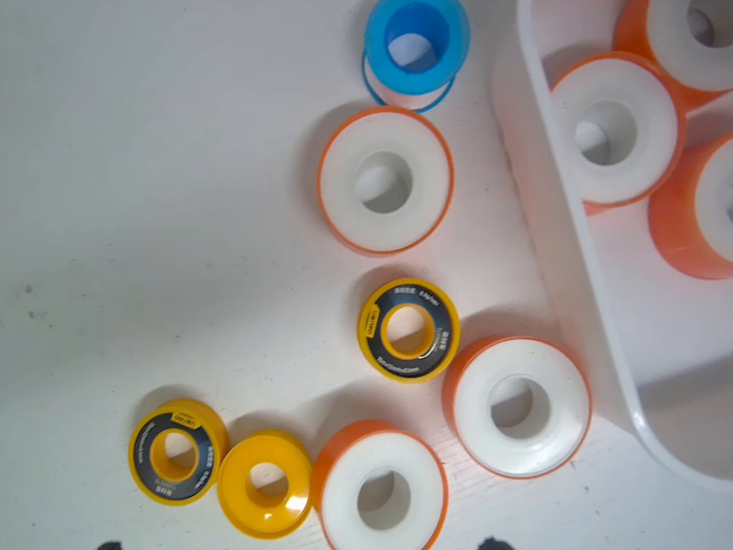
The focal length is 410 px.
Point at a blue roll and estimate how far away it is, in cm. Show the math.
Pixel: (417, 9)
Edge pixels: (365, 34), (466, 56)
Size in the image = sqrt((466 - 365)^2 + (56 - 34)^2) = 103 px
Real size ≈ 5.4 cm
Depth = focal length * real size / size in the image = 410 * 5.4 / 103 = 21.5 cm
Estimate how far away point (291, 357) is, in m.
0.25
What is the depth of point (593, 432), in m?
0.24
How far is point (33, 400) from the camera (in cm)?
25.9
